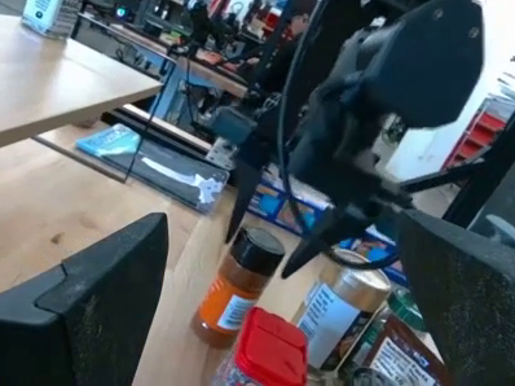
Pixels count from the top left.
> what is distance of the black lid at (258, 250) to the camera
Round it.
Somewhere near 14 in.
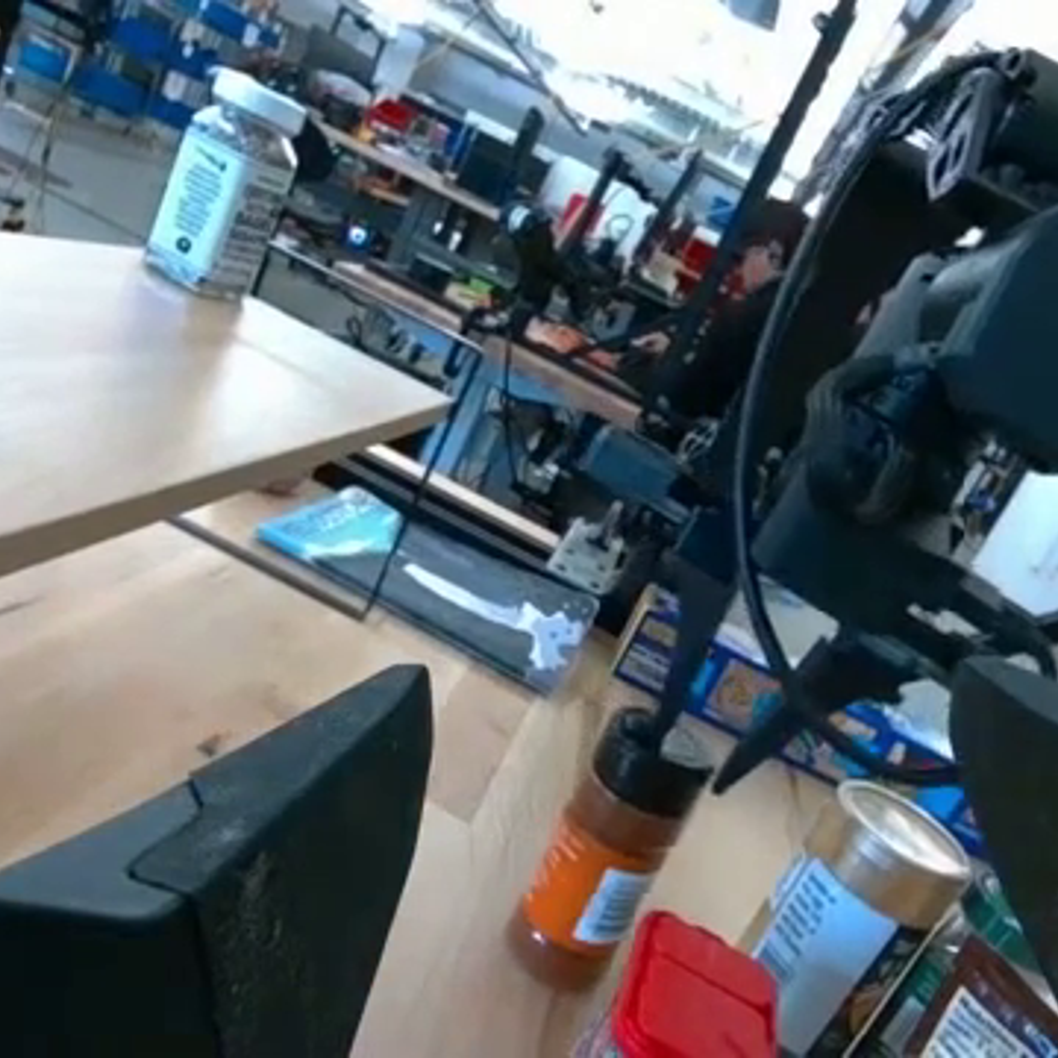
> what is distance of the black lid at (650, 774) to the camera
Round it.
Somewhere near 14 in.
